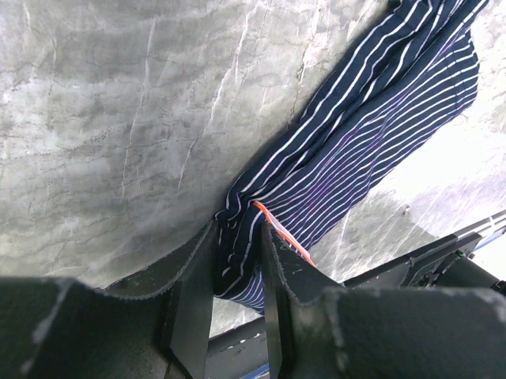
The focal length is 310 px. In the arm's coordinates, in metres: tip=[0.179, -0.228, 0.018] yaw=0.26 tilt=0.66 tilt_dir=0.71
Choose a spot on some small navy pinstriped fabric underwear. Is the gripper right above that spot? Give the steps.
Small navy pinstriped fabric underwear: at (406, 79)
Spot straight below the gripper: (239, 228)
Error right in the picture ≈ 0.097 m
Error up in the picture ≈ 0.058 m
Picture right, in the arm's axes = (cos(yaw), sin(yaw)) = (cos(0.26), sin(0.26)) = (0.966, 0.257)
Picture up, in the arm's axes = (-sin(yaw), cos(yaw)) = (-0.257, 0.966)
Move = error right * picture right + error up * picture up = 0.097 * (0.966, 0.257) + 0.058 * (-0.257, 0.966) = (0.079, 0.081) m
Goal = tip + move = (0.179, -0.228) + (0.079, 0.081) = (0.258, -0.147) m
Distance to move = sqrt(0.079^2 + 0.081^2) = 0.113 m
Lined up (within 0.02 m)? 0.113 >= 0.02, so no
